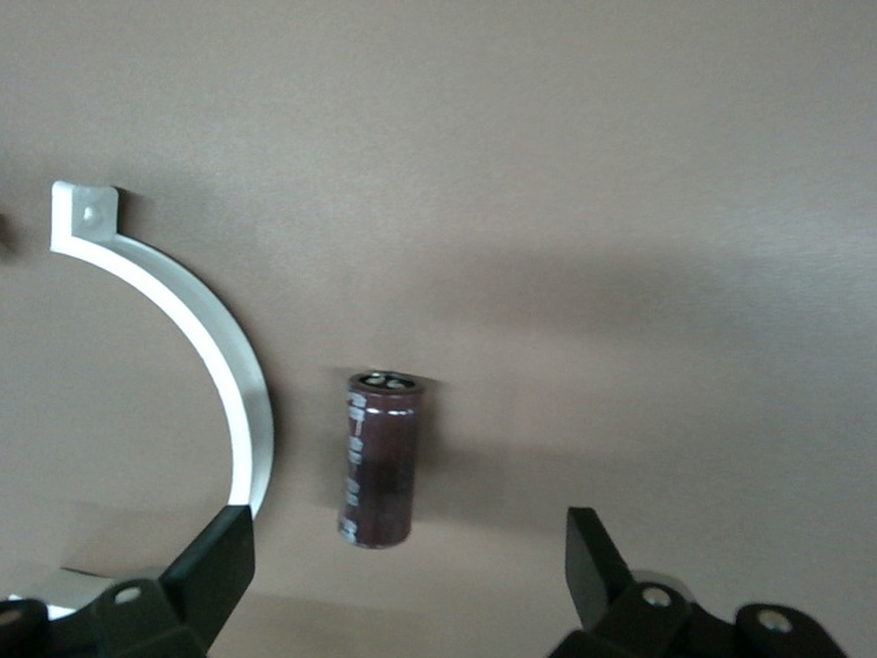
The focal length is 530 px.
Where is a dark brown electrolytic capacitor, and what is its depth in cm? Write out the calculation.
Location: (385, 400)
Edges: (374, 548), (386, 371)
Apparent size = √((386 − 374)² + (548 − 371)²) = 177 px
True size ≈ 6.6 cm
Distance from the camera = focal length × true size / apparent size = 530 × 6.6 / 177 = 19.8 cm
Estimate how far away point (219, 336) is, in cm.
19.8
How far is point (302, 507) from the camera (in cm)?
22.8
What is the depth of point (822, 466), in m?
0.21
